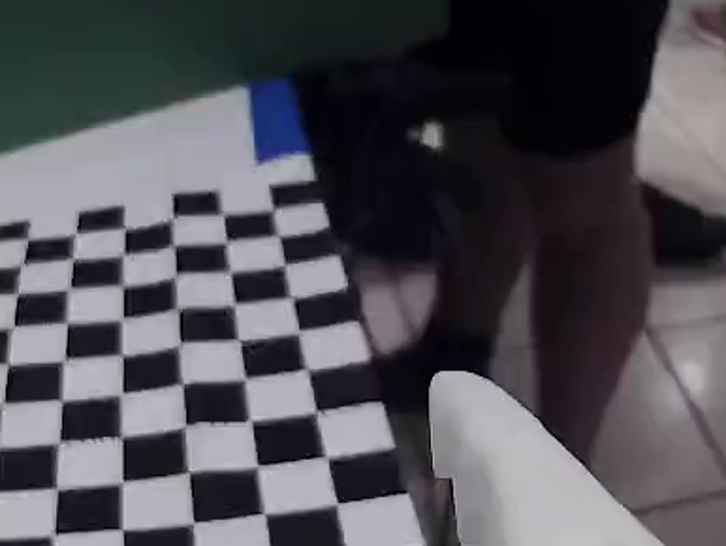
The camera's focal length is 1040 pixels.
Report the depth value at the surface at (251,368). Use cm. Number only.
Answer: 33.2
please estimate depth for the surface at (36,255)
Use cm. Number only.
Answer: 38.9
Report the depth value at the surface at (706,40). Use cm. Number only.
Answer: 240.7
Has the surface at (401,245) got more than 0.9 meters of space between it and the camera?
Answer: yes
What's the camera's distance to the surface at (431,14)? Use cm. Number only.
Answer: 55.0
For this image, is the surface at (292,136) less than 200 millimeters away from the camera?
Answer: no
